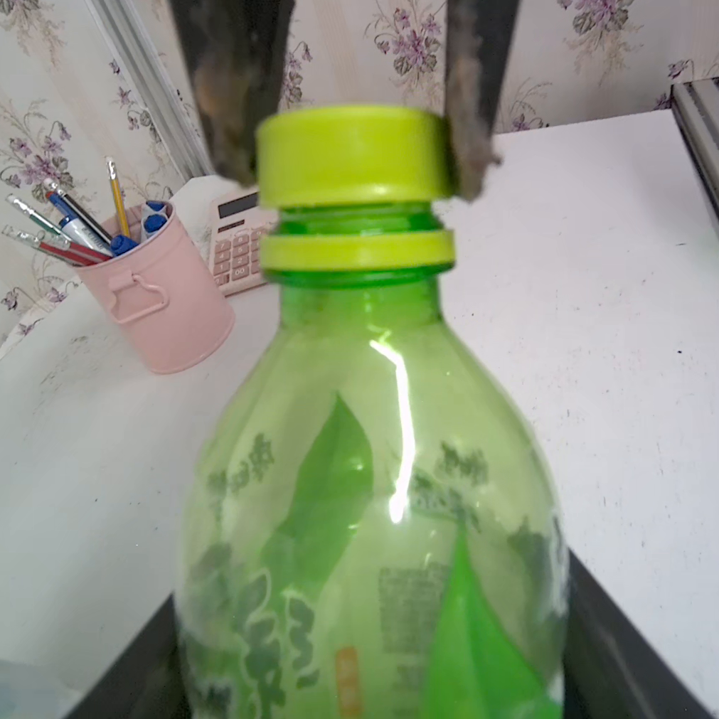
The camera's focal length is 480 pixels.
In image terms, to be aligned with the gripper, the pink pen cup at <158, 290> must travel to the right.
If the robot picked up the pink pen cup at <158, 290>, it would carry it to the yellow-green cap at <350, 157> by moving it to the right in the frame.
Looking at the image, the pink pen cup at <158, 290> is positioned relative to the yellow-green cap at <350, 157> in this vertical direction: down.
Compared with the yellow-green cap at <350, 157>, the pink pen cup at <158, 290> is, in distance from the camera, farther.
